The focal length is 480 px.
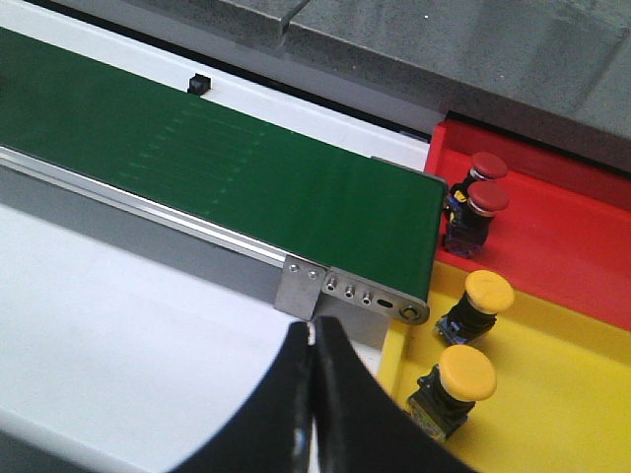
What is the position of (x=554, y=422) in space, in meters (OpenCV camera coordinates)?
(0.189, 0.154, 0.382)

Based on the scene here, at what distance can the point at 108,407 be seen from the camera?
0.33m

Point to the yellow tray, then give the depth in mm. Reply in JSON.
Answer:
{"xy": [553, 395], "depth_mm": 398}

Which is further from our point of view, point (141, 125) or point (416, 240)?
point (141, 125)

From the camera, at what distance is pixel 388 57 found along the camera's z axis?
0.57 metres

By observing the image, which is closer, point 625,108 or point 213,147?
point 213,147

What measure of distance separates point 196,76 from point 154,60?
73 mm

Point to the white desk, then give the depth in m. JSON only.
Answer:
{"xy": [119, 316], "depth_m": 0.378}

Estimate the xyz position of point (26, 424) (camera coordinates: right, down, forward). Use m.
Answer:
(-0.185, 0.129, 0.316)

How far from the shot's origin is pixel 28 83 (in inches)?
17.58

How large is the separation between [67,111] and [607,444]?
52.0 cm

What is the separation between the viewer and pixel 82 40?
0.65 metres

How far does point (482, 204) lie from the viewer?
44.1 cm

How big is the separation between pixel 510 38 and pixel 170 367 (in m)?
0.62

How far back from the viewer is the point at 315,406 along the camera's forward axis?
9.2 centimetres

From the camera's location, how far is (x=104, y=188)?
1.238 ft

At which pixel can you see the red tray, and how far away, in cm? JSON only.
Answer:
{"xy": [553, 227], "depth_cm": 55.4}

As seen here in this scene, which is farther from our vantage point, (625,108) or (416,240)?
(625,108)

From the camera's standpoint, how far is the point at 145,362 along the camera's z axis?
0.36m

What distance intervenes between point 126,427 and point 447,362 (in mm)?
215
